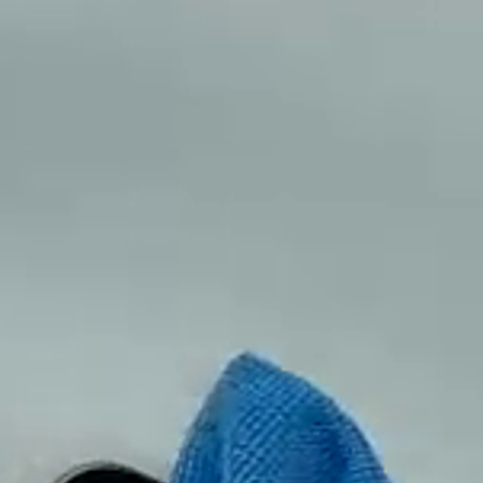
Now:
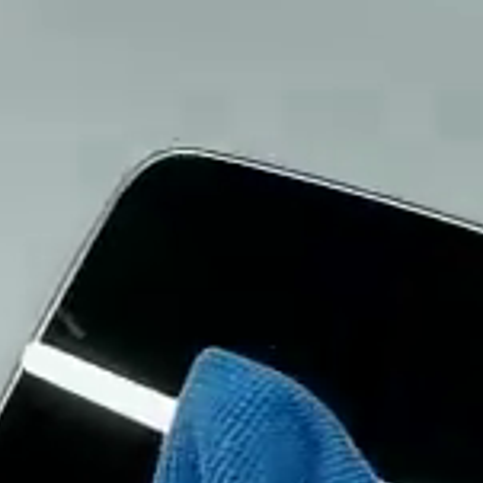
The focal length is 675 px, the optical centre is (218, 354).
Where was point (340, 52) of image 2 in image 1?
[332, 306]
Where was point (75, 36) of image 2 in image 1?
[9, 220]
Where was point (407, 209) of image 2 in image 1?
out of view
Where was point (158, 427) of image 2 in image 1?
out of view
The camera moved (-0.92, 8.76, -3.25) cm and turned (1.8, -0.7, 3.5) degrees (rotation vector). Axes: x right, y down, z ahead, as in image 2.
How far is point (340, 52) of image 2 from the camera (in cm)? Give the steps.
Same point in image 1: (332, 306)
Lens distortion: too large to triangulate
Estimated depth ≈ 19.7 cm
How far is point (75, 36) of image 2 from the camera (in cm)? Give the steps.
Same point in image 1: (9, 220)
Lens distortion: too large to triangulate
Estimated depth ≈ 22.6 cm
